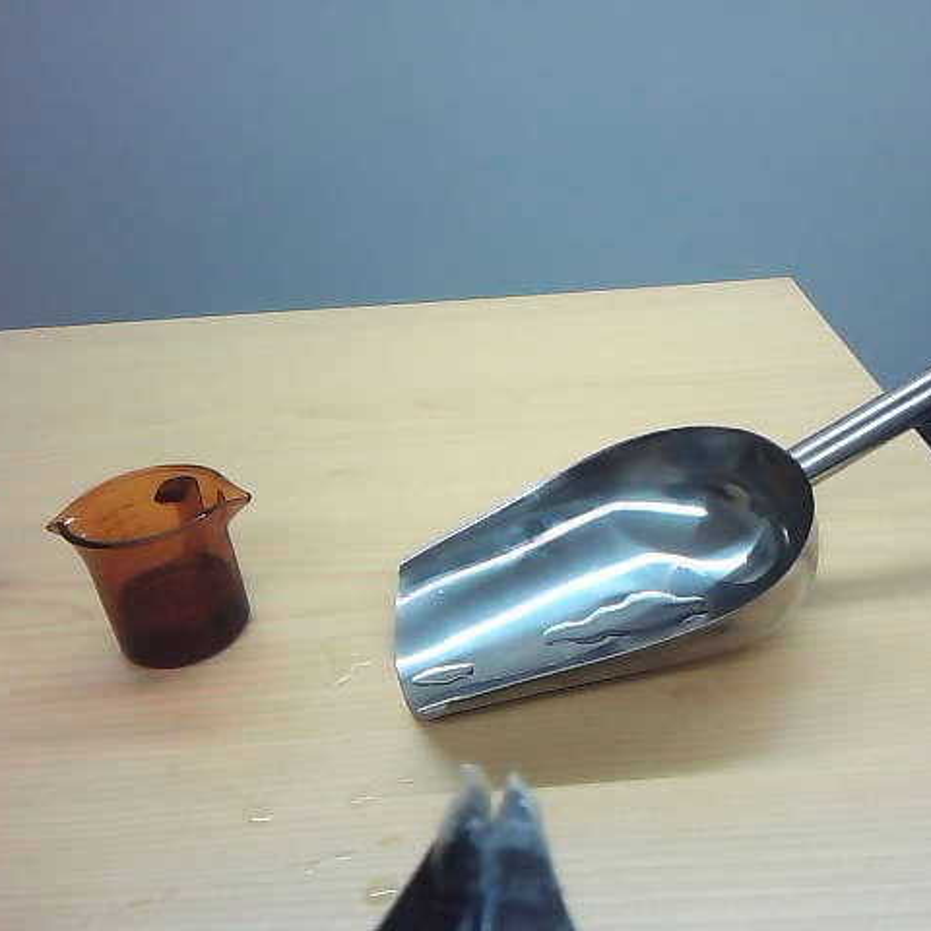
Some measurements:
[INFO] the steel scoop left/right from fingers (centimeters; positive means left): -2.0
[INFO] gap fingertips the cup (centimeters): 27.5
